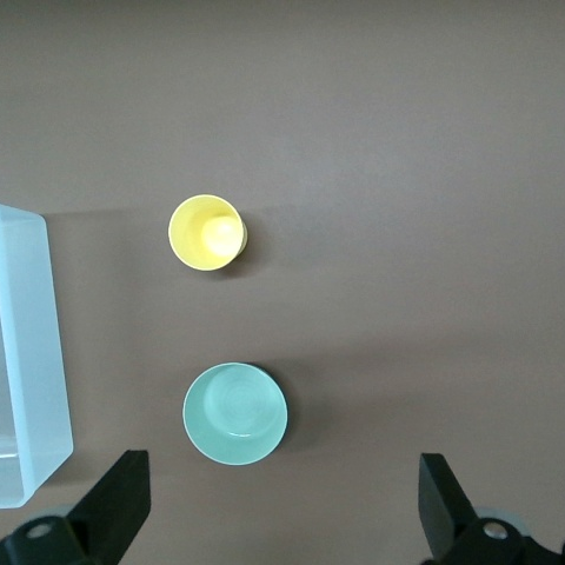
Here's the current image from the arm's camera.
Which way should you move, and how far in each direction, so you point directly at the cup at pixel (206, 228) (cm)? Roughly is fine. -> Left 11 cm; up 10 cm.
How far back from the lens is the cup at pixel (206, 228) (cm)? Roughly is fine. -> 52 cm.
